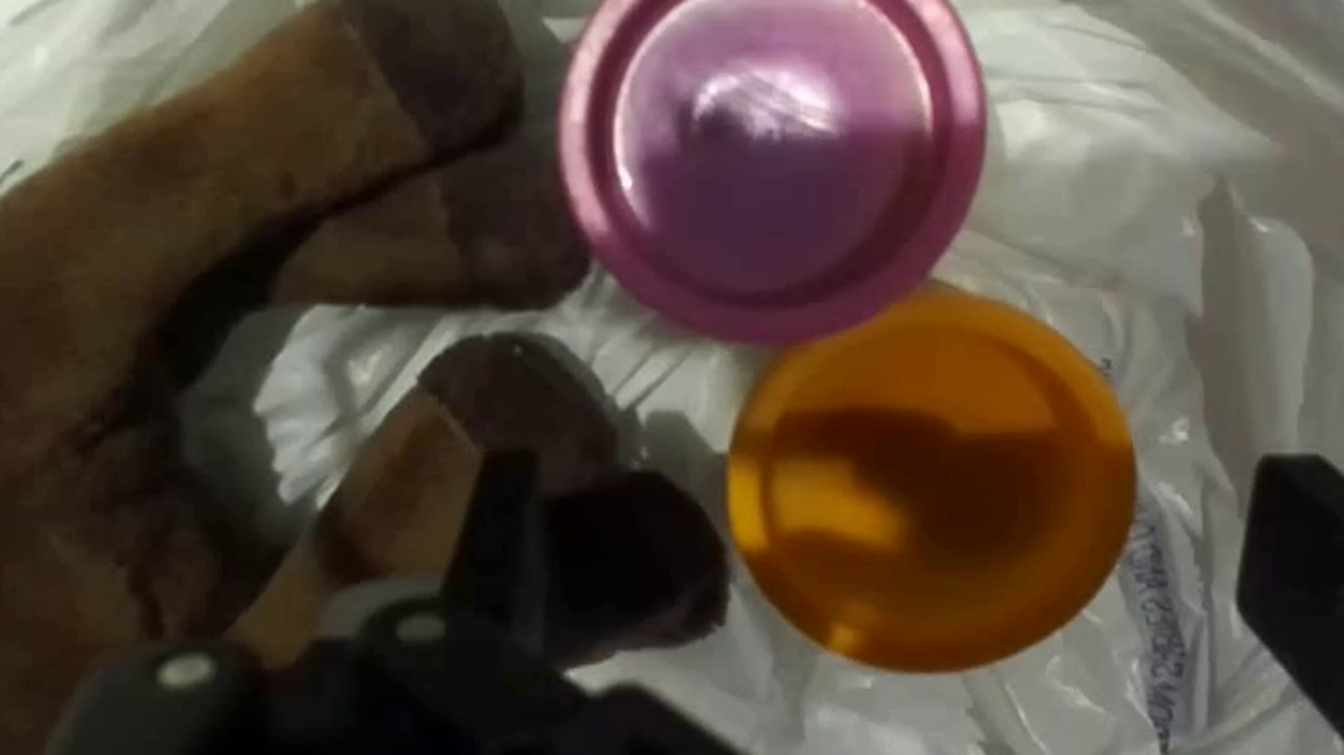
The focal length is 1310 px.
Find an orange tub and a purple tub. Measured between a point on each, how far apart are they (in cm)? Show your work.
Orange tub: at (933, 480), depth ≈ 17.5 cm
Purple tub: at (772, 131), depth ≈ 16.1 cm
Gap across the image ≈ 5.0 cm
Depth gap = 17.5 - 16.1 = 1.4 cm
Distance = sqrt(gap across the image^2 + depth gap^2) = sqrt(5.0^2 + 1.4^2) = 5.2 cm
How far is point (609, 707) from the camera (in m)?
0.10
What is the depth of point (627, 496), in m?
0.21
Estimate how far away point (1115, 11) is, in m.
0.17
